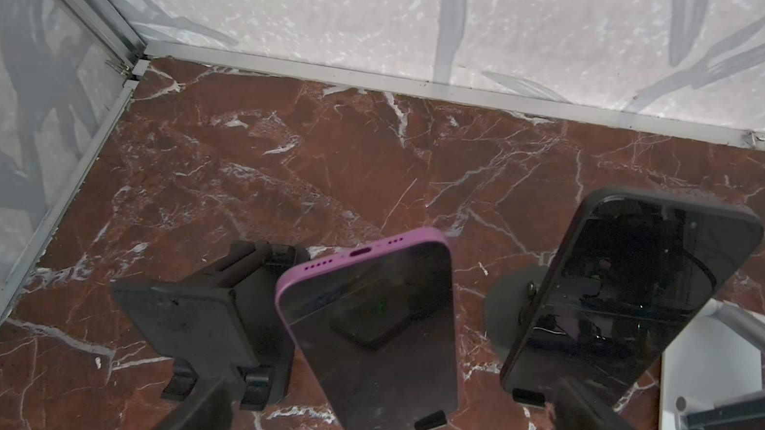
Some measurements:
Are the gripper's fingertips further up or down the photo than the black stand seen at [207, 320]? The gripper's fingertips are further down in the photo.
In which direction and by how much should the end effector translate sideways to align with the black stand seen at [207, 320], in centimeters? Estimate: 9.9 cm left.
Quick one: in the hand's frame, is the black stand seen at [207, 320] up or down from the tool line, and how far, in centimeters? It's 4.1 cm down in the gripper's frame.
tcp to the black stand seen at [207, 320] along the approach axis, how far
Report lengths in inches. Around 2.7 in to go.
